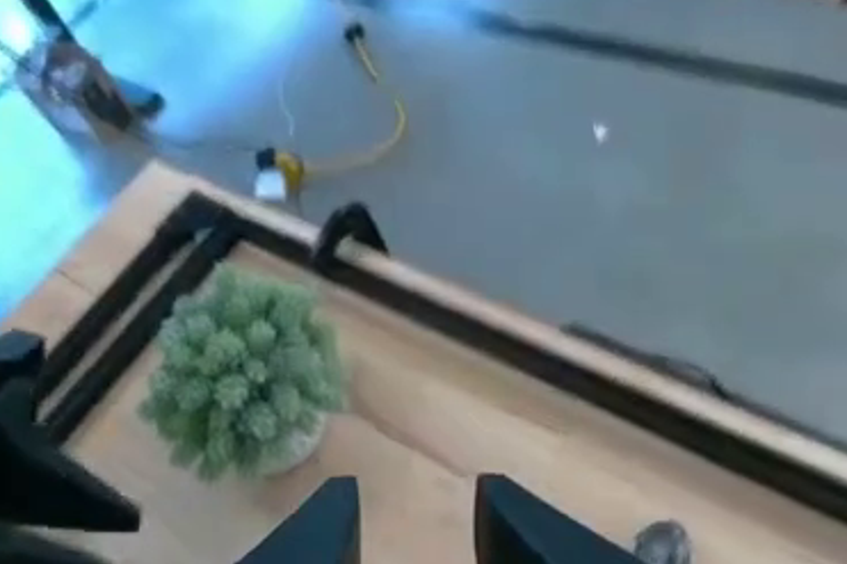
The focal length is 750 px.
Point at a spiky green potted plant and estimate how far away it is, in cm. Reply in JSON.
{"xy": [249, 377], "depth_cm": 49.1}
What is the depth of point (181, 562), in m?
0.572
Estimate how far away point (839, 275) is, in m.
1.437
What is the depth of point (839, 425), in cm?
129.8
